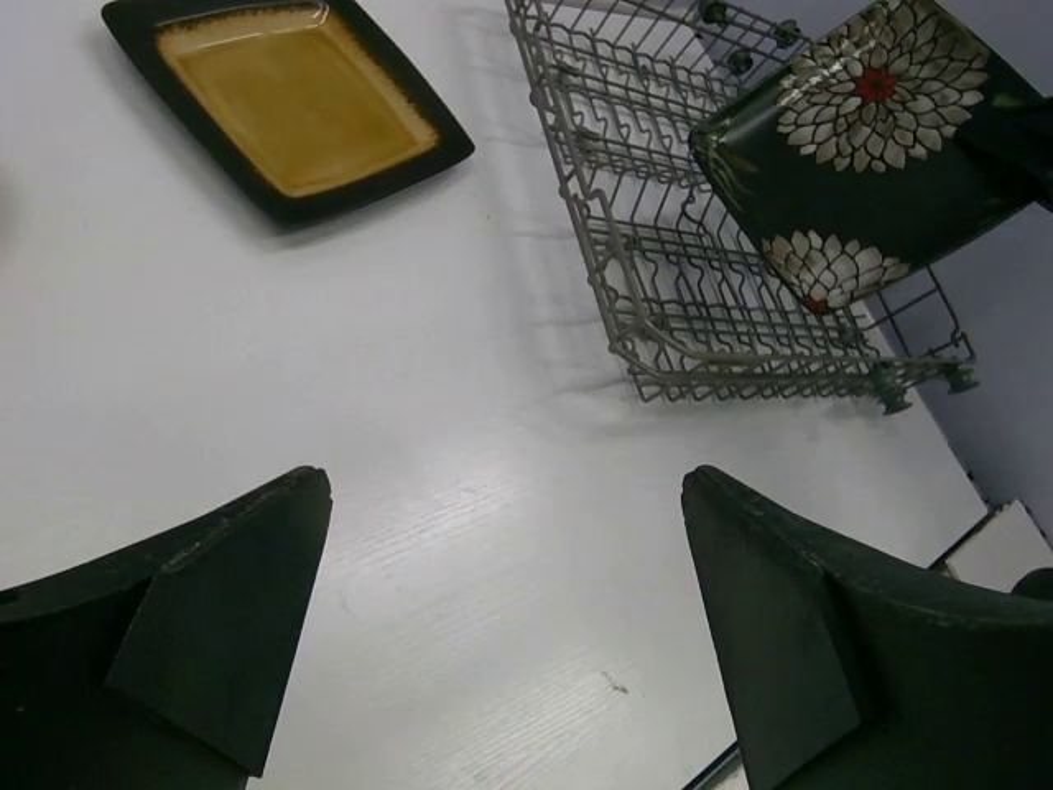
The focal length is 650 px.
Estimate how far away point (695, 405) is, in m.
0.54
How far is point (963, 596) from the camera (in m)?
0.07
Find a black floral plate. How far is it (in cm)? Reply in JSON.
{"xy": [839, 165], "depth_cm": 44.9}
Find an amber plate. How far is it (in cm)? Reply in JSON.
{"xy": [298, 94], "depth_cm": 47.2}
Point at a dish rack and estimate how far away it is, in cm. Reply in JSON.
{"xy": [627, 74], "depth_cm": 70.3}
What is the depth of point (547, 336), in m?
0.50
